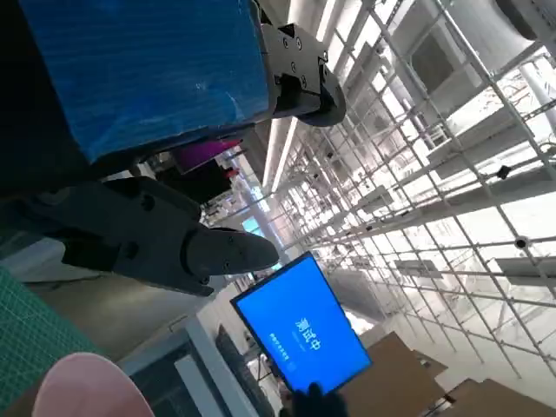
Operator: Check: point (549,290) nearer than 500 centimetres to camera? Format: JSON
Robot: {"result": true}
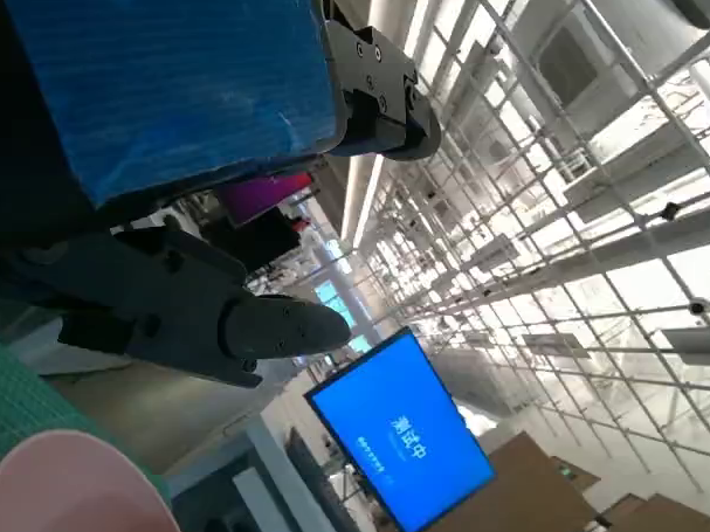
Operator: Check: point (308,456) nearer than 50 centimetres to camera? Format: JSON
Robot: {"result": false}
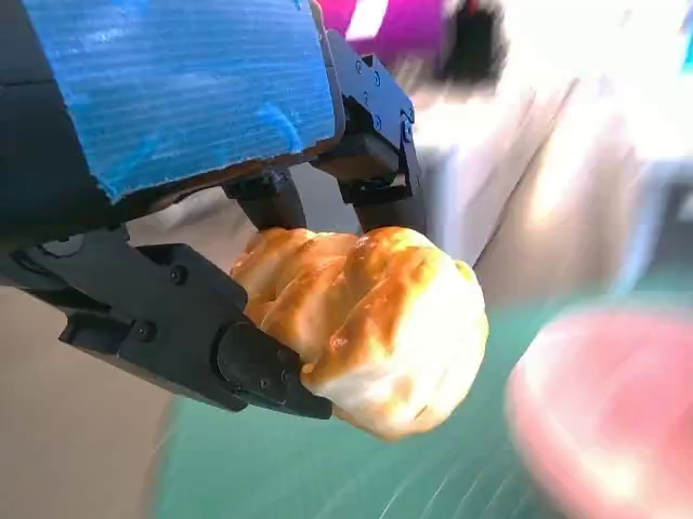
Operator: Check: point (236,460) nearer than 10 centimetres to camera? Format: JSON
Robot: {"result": false}
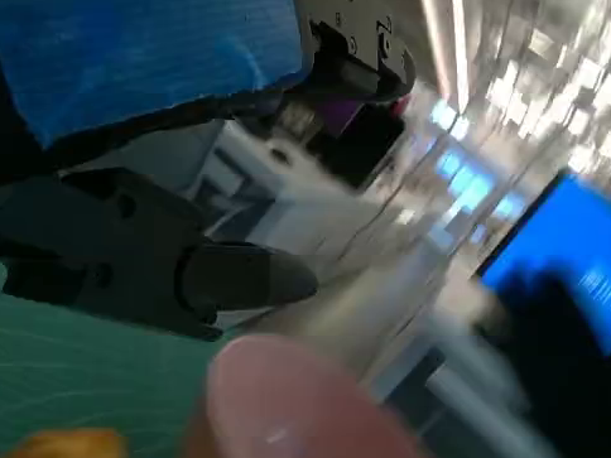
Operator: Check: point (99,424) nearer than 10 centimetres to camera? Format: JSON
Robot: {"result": false}
